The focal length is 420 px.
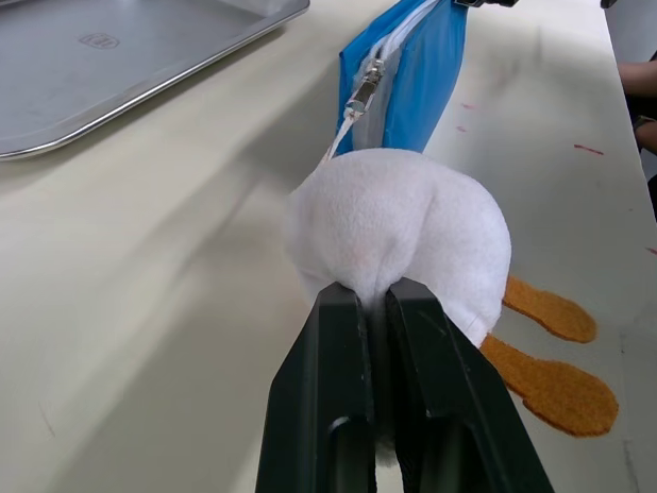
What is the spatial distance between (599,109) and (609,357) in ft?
0.82

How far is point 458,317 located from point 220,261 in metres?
0.10

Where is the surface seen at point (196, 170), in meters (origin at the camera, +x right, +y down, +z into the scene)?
(-0.066, -0.038, 0.209)

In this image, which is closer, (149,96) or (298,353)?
(298,353)

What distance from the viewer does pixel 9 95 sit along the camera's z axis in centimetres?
23.3

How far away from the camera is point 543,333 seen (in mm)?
173

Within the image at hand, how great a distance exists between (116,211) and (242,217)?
5.5 cm

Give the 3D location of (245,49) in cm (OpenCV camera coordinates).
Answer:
(-6.2, -14.7, 31.0)

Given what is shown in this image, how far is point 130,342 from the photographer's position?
143 millimetres

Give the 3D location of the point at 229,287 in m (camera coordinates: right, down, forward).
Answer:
(-0.039, 0.016, 0.164)

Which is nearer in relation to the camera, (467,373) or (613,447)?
(467,373)

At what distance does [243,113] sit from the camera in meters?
0.25

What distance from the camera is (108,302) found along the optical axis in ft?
0.50

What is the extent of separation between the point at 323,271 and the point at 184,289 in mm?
88

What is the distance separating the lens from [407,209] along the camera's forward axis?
0.09 m

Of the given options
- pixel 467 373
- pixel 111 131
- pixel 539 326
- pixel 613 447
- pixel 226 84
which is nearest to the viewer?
pixel 467 373

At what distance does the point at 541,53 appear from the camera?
15.78 inches

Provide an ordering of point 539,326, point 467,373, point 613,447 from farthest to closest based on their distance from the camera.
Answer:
point 539,326, point 613,447, point 467,373

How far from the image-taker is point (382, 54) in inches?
5.50

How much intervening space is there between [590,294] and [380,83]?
0.14m

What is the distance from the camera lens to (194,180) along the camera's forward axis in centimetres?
20.4

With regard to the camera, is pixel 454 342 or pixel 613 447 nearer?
pixel 454 342

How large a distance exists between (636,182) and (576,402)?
0.18 m
